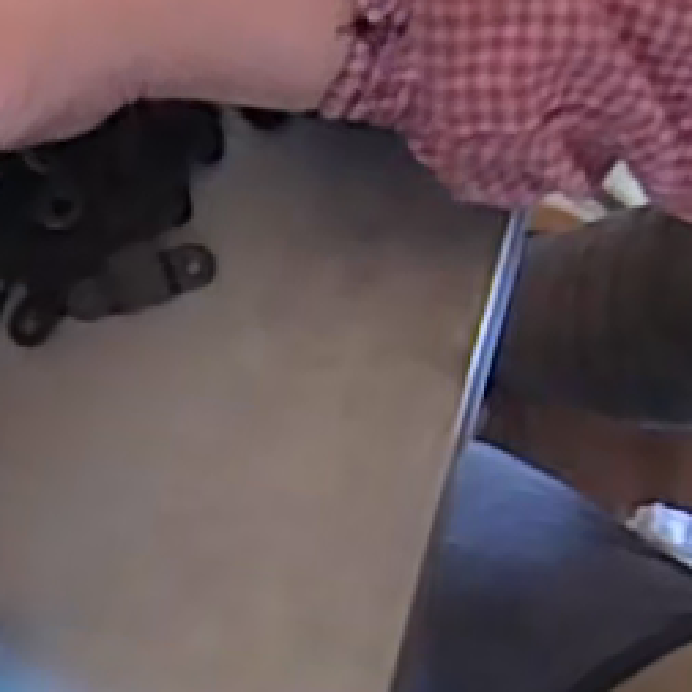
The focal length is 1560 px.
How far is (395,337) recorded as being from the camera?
35.9cm

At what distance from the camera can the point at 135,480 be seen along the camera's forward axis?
0.350 m

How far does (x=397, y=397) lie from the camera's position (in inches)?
13.92

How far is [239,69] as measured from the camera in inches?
12.46

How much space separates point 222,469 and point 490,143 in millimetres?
94

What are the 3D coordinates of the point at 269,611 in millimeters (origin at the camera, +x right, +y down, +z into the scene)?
(-17, 57, 338)

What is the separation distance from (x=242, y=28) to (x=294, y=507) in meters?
0.105

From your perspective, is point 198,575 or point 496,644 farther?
point 496,644

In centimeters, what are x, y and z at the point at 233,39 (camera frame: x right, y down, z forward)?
(-2.2, -6.1, 31.1)

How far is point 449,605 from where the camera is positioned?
0.522 metres

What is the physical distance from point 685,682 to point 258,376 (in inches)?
8.69

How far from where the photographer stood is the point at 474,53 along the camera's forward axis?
31.2 cm

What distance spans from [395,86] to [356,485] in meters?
0.087

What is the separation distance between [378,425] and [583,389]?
23.84 inches

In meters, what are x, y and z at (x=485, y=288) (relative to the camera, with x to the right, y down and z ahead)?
(0.032, -0.013, 0.359)

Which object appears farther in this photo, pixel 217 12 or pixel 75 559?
pixel 75 559

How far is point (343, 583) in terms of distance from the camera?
0.339 m

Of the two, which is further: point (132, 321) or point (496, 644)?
point (496, 644)

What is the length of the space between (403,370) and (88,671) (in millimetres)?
96

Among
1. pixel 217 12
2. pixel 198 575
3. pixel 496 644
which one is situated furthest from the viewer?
pixel 496 644

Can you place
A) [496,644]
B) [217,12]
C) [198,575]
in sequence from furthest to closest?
[496,644]
[198,575]
[217,12]

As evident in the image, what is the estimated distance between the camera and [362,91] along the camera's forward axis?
0.331m

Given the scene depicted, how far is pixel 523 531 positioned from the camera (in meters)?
0.556
